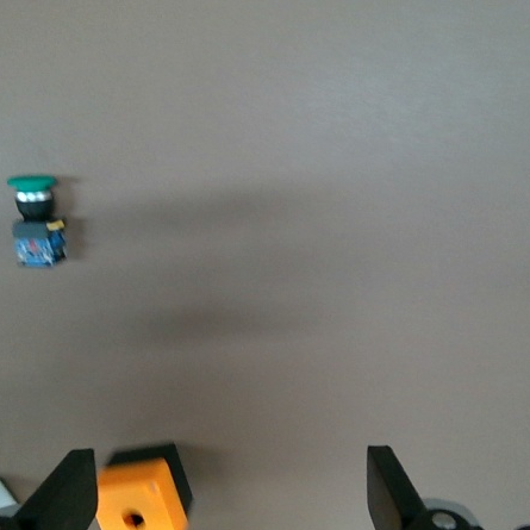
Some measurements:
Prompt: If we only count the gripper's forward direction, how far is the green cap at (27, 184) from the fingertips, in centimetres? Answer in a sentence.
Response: Looking down the gripper's axis, the fingertips are behind the green cap at (27, 184) by 25 cm.

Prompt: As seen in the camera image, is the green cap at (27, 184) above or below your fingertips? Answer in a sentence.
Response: The green cap at (27, 184) appears above the fingertips in the camera image.

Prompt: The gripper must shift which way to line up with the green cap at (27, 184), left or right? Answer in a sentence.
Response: The side of the gripper that the green cap at (27, 184) is on is the left.

